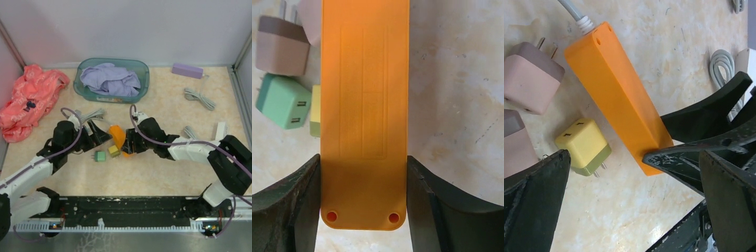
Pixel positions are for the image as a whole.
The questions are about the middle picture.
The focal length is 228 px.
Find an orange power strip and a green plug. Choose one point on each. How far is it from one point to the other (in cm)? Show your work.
Orange power strip: pixel (365, 100), depth ≈ 12.6 cm
Green plug: pixel (282, 101), depth ≈ 20.7 cm
Gap in the image plane ≈ 7.9 cm
Depth gap = 20.7 − 12.6 = 8.1 cm
Distance = √(gap in the image plane² + depth gap²) = √(7.9² + 8.1²) = 11.3 cm
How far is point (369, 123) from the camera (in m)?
0.126
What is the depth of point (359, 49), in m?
0.125
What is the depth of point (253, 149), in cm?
27.5
